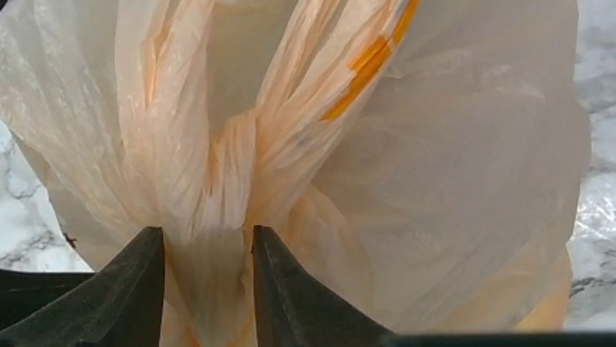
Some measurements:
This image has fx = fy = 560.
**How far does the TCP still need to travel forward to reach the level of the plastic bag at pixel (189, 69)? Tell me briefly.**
Still 2.4 cm.

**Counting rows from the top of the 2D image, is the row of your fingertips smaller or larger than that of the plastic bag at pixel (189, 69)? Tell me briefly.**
The row number is larger for the fingertips.

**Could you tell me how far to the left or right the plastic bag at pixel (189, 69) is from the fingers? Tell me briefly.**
0.3 cm to the left, more or less.

